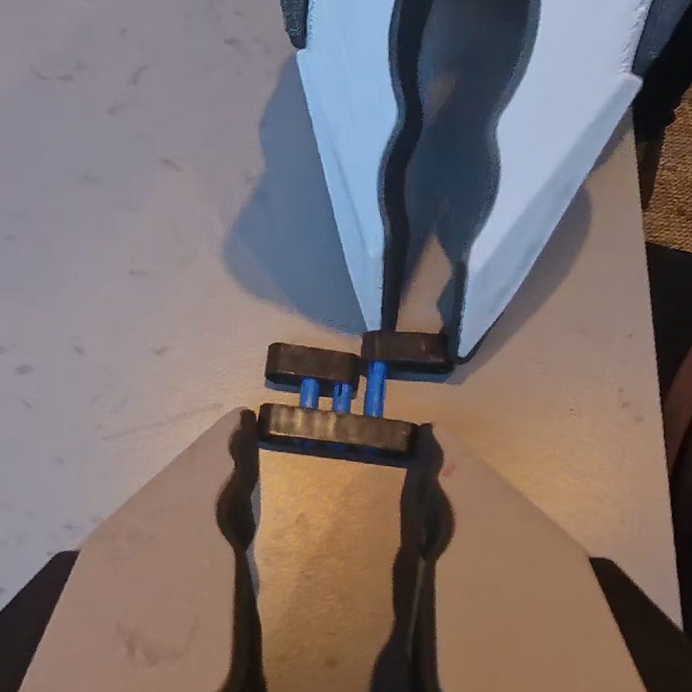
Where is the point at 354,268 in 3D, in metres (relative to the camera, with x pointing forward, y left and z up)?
(0.159, -0.002, 0.017)

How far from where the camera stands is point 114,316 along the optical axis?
16.3 centimetres

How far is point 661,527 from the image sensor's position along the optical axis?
153 millimetres

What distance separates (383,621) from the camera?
0.136m

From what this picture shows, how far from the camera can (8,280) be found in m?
0.164

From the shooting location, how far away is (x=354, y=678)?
12.9 cm

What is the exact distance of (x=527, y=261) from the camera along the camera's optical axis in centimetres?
14.7

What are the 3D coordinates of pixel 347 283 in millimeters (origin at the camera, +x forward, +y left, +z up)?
(175, 0, 15)

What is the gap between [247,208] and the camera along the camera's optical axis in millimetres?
181

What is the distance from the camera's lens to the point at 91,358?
15.7cm

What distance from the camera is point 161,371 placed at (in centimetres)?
15.8

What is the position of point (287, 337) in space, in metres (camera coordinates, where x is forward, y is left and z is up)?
(0.165, 0.015, 0.001)
